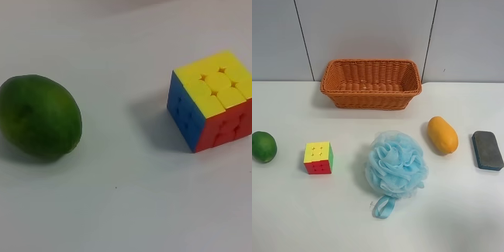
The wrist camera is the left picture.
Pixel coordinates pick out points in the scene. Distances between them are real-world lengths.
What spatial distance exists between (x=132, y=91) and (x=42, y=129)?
15.0 centimetres

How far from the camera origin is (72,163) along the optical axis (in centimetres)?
40.2

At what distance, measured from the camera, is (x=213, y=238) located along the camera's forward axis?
361mm

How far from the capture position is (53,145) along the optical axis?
1.202 feet

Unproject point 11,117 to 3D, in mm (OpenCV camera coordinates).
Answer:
(-109, -8, 362)

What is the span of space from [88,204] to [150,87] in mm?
173

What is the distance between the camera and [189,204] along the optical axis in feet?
1.253

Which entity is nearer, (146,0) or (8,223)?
(8,223)

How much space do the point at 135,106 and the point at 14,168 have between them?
15.6 cm

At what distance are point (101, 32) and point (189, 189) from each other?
0.259 metres

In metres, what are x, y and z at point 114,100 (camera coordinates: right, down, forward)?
(-0.014, -0.030, 0.461)

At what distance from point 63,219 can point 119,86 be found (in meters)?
0.184

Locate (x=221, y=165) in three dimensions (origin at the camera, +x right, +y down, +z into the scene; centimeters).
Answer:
(9.7, 4.0, 41.1)

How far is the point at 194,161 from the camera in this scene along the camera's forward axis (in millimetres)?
414

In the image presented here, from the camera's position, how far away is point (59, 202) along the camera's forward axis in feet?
1.225

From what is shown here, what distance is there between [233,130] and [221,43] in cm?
16.5

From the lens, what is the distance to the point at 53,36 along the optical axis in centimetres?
52.7

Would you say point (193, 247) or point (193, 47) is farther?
point (193, 47)

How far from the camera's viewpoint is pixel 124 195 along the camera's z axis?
0.383 metres

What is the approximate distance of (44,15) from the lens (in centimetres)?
55.4
